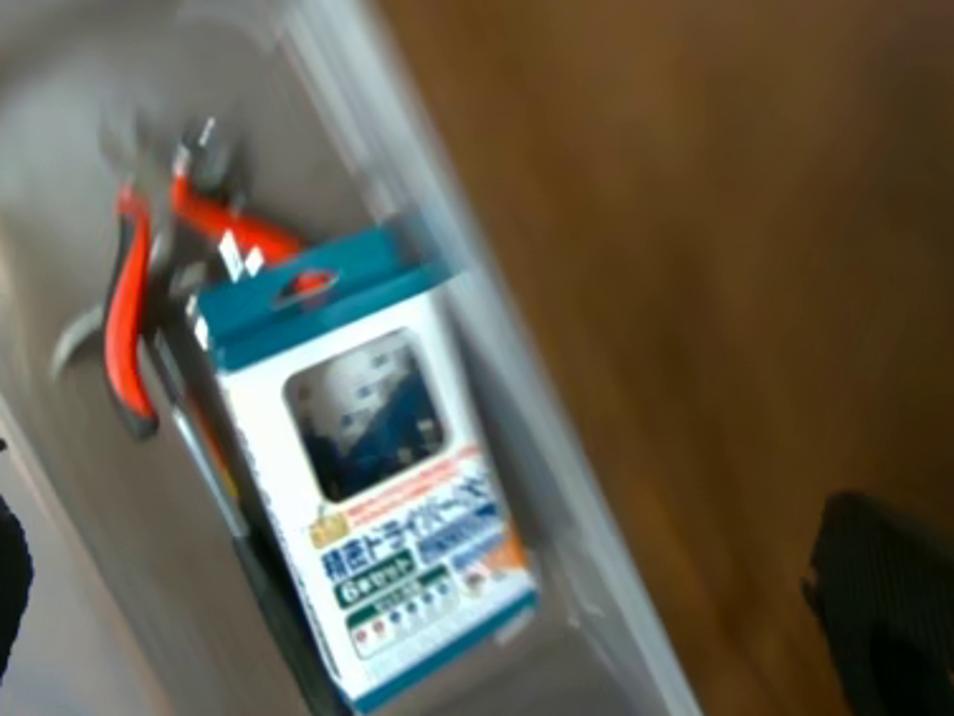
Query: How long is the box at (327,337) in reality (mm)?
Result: 150 millimetres
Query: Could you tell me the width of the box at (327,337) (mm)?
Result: 77 millimetres
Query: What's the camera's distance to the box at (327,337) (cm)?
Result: 26.8 centimetres
